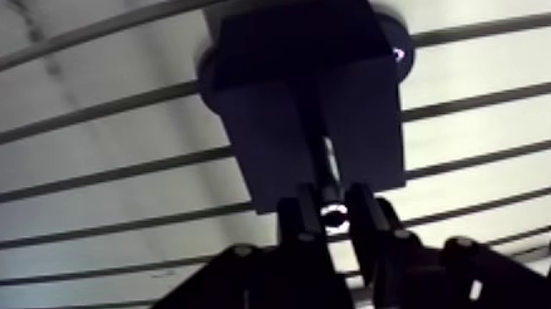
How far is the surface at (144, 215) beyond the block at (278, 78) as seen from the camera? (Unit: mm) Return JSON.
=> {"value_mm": 143}
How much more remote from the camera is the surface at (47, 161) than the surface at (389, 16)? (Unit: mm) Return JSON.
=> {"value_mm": 55}
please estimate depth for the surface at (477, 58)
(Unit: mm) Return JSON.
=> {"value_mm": 262}
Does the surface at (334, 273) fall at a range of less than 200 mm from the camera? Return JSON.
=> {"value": true}
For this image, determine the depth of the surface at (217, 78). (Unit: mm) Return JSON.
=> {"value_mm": 196}
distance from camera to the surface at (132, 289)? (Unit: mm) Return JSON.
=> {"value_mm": 395}
